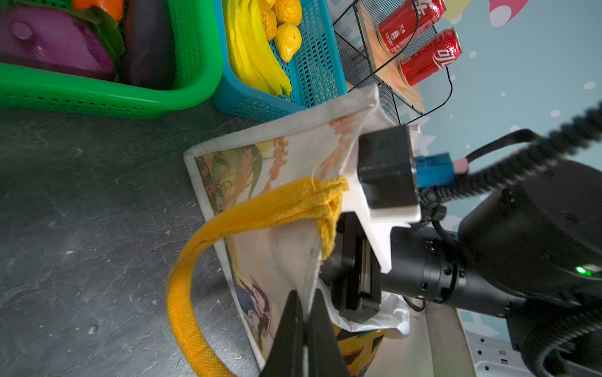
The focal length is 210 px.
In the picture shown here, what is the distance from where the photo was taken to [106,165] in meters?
0.225

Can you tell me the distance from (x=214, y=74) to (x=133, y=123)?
0.125m

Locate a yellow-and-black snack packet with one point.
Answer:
[355, 346]

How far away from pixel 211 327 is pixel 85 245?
15.3 centimetres

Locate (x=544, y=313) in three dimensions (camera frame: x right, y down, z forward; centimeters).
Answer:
(16.2, 8.3, 14.2)

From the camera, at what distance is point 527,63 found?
0.508 meters

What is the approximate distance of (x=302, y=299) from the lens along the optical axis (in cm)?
8.2

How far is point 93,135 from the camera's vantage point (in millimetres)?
223

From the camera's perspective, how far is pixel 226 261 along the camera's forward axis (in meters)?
0.279

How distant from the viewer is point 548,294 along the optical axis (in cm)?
10.8

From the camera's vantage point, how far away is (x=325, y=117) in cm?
12.1

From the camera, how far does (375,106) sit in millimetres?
100

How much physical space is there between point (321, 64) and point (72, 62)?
1.263 feet

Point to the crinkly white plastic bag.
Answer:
[387, 312]

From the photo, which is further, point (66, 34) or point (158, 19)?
point (158, 19)

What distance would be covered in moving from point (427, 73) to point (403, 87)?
5.2 cm

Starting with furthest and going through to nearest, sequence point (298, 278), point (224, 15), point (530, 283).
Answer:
point (224, 15)
point (530, 283)
point (298, 278)

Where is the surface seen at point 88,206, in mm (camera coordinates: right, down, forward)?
(-214, 23, 207)

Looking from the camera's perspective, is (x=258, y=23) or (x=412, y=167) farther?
(x=258, y=23)
